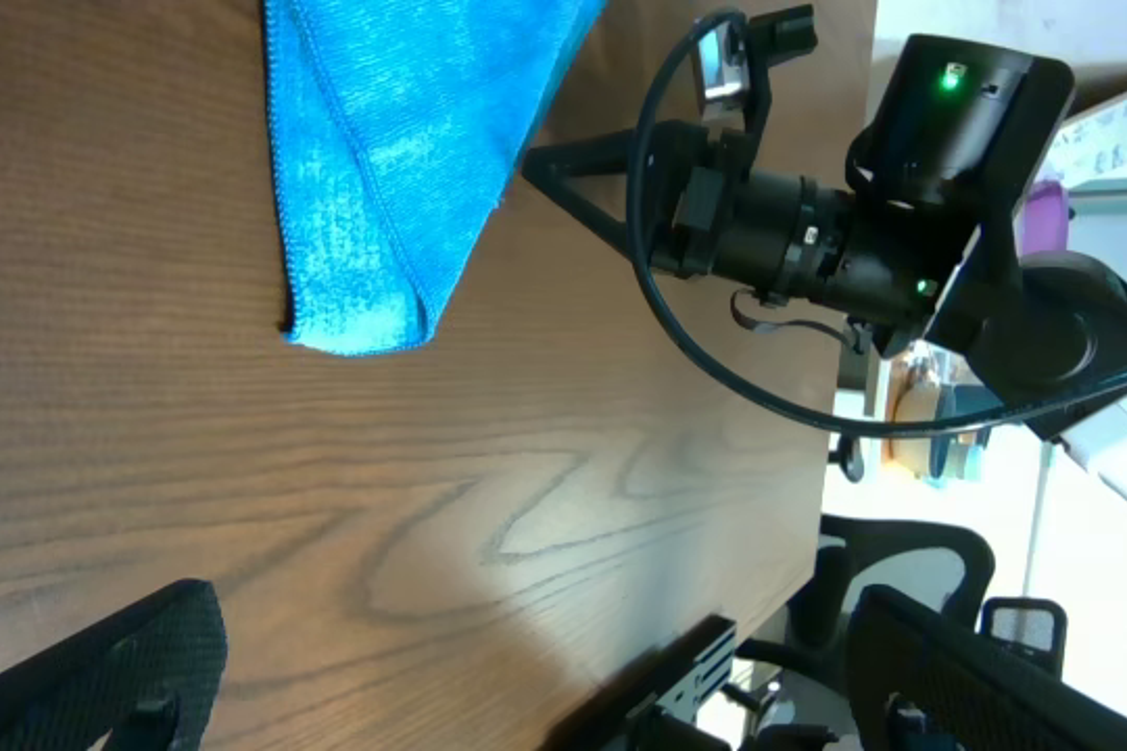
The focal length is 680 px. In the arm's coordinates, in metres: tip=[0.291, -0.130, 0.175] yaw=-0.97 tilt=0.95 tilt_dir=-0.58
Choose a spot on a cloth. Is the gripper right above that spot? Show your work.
Cloth: at (412, 82)
Going straight down, the gripper lands at: (40, 429)
Offset right in the picture ≈ 0.141 m
Offset up in the picture ≈ 0.132 m
Picture right, in the arm's axes = (cos(yaw), sin(yaw)) = (cos(-0.97), sin(-0.97)) = (0.565, -0.825)
Picture up, in the arm's axes = (-sin(yaw), cos(yaw)) = (0.825, 0.565)
Move = offset right × picture right + offset up × picture up = 0.141 × (0.565, -0.825) + 0.132 × (0.825, 0.565) = (0.189, -0.042) m
Goal = tip + move = (0.291, -0.130) + (0.189, -0.042) = (0.480, -0.172) m
Distance to move = √(0.189² + (-0.042)²) = 0.194 m
Lined up (within 0.02 m)? 0.194 ≥ 0.02, so no
